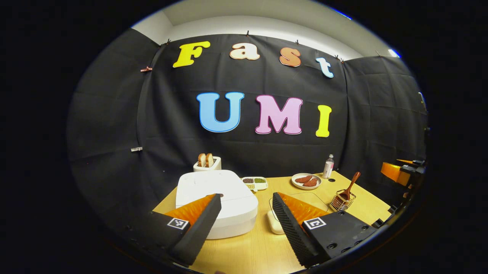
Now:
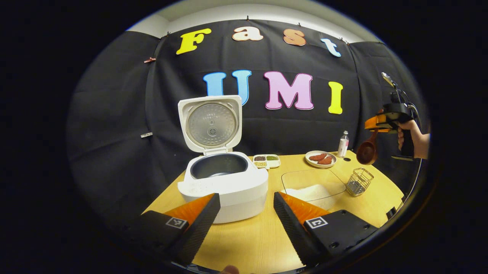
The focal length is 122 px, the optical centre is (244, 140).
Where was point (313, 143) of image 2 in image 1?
[299, 167]
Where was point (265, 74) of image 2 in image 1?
[257, 97]
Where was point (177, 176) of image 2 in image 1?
[167, 193]
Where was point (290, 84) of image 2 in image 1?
[281, 109]
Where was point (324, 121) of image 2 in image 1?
[310, 144]
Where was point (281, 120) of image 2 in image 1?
[270, 144]
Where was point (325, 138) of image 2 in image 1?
[311, 161]
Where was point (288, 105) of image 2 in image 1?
[277, 130]
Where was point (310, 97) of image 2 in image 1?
[299, 122]
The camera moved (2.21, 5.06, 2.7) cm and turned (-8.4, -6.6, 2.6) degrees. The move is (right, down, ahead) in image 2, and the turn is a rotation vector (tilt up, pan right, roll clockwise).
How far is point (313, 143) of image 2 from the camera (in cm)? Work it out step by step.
In image 1: (299, 167)
Lens distortion: too large to triangulate
Depth by eye ~ 80.8 cm
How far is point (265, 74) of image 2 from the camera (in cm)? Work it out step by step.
In image 1: (257, 97)
Lens distortion: too large to triangulate
Depth by eye ~ 69.1 cm
